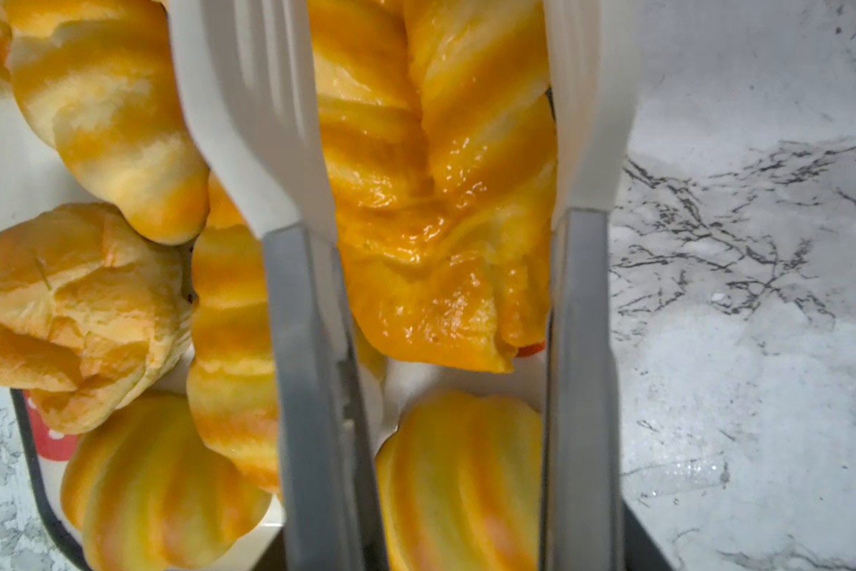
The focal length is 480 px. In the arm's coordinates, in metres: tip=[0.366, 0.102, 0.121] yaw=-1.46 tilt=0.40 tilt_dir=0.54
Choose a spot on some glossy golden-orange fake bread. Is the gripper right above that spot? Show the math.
Glossy golden-orange fake bread: pixel (461, 457)
Going straight down, the gripper lands at: (495, 360)
Gap right in the picture ≈ -0.012 m
Gap up in the picture ≈ -0.035 m
Picture right, in the arm's axes = (cos(yaw), sin(yaw)) = (cos(-1.46), sin(-1.46)) = (0.111, -0.994)
Picture up, in the arm's axes = (-sin(yaw), cos(yaw)) = (0.994, 0.111)
Move = gap right · picture right + gap up · picture up = -0.012 · (0.111, -0.994) + (-0.035) · (0.994, 0.111) = (-0.036, 0.008) m
New position = tip + move = (0.366, 0.102) + (-0.036, 0.008) = (0.330, 0.110) m
Length of the move = √((-0.036)² + 0.008²) = 0.037 m
Lined up (within 0.02 m)? 0.037 ≥ 0.02, so no
